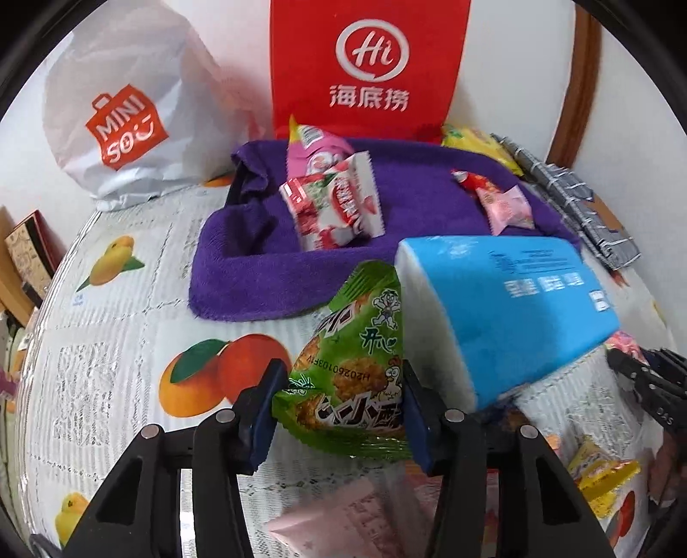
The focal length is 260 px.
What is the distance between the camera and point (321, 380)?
9.1 cm

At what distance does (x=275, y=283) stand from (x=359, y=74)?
26.3 cm

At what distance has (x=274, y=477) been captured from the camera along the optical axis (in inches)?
4.00

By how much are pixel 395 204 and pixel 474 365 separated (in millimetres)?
191

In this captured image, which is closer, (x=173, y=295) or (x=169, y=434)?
(x=169, y=434)

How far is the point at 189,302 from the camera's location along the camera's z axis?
0.502 feet

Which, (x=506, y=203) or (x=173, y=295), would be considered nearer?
(x=173, y=295)

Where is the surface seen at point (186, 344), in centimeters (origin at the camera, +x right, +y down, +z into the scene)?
(-9.3, 2.8, 14.0)

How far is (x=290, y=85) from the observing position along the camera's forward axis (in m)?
0.218

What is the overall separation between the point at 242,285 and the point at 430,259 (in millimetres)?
96

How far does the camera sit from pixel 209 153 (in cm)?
23.7

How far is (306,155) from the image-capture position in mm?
170

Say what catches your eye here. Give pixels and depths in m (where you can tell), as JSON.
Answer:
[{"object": "blue tissue pack", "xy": [507, 309], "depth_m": 0.096}, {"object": "fruit-print worktop", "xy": [111, 343]}, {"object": "green snack packet", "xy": [351, 368], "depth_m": 0.090}, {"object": "red-and-white snack bag", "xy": [335, 207], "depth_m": 0.161}, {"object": "small pink candy", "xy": [509, 211], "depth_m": 0.219}, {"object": "purple towel", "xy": [266, 274], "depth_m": 0.135}]

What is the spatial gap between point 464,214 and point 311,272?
18.9 cm

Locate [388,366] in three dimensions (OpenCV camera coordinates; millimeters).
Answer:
(18, 25, 92)

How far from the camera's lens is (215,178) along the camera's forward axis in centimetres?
26.6

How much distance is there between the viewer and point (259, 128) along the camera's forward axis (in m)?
0.295

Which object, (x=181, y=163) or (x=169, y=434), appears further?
(x=181, y=163)
